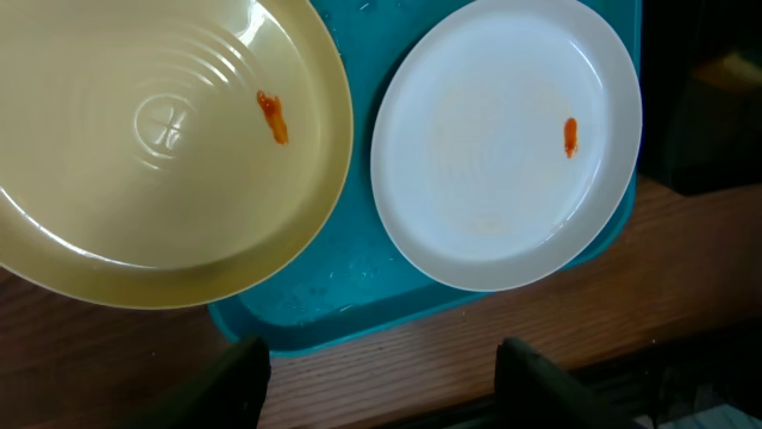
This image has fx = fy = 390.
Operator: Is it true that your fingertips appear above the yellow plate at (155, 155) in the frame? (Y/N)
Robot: N
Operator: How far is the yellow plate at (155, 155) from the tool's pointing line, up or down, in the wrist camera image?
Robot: 1.0 centimetres up
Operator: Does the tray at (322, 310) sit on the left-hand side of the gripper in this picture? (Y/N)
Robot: Y
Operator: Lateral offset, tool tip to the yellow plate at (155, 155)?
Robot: 12.2 centimetres to the left
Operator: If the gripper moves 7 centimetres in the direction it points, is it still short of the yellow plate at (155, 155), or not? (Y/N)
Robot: Y
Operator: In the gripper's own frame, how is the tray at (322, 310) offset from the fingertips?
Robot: 4.2 centimetres to the left, then 10.4 centimetres down, then 14.1 centimetres forward
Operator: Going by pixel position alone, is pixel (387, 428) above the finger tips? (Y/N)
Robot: N
